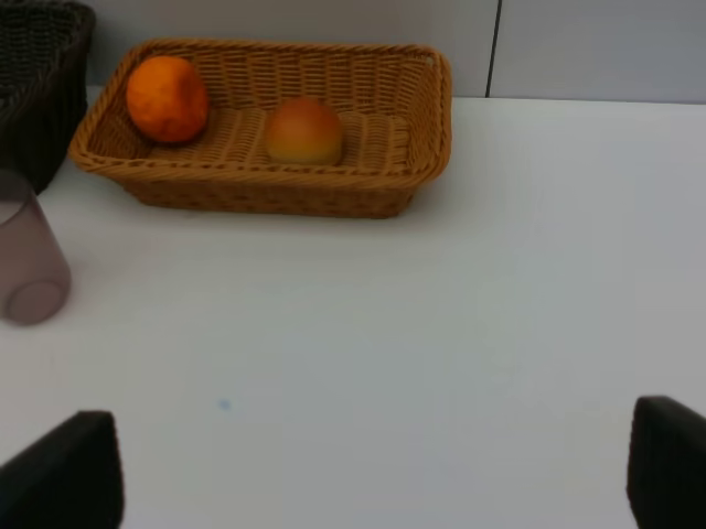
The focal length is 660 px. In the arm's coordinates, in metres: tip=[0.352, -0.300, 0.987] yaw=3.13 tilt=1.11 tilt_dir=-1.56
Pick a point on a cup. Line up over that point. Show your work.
Cup: at (35, 276)
Spot straight below the gripper: below the image
Offset right in the image ≈ -0.230 m
Offset up in the image ≈ 0.243 m
Image right, in the arm's axes = (cos(yaw), sin(yaw)) = (cos(3.13), sin(3.13)) = (-1.000, 0.012)
Image up, in the arm's axes = (-sin(yaw), cos(yaw)) = (-0.012, -1.000)
Move = offset right × image right + offset up × image up = -0.230 × (-1.000, 0.012) + 0.243 × (-0.012, -1.000) = (0.227, -0.246) m
New position = tip + move = (0.352, -0.300) + (0.227, -0.246) = (0.579, -0.546) m
Distance to move = √(0.227² + (-0.246)²) = 0.335 m
Already lined up (within 0.02 m)? 0.335 ≥ 0.02, so no
